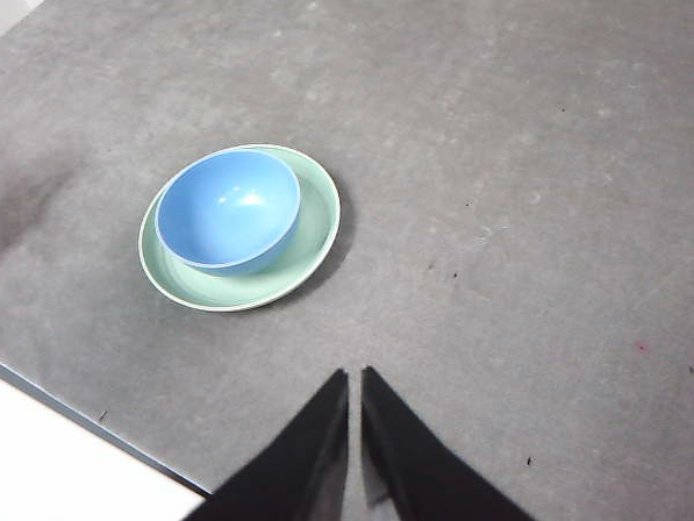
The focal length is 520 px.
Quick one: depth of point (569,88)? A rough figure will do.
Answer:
about 58 centimeters
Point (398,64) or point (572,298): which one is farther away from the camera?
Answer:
point (398,64)
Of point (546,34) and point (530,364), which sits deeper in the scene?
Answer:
point (546,34)
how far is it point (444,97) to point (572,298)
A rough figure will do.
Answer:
about 28 centimeters
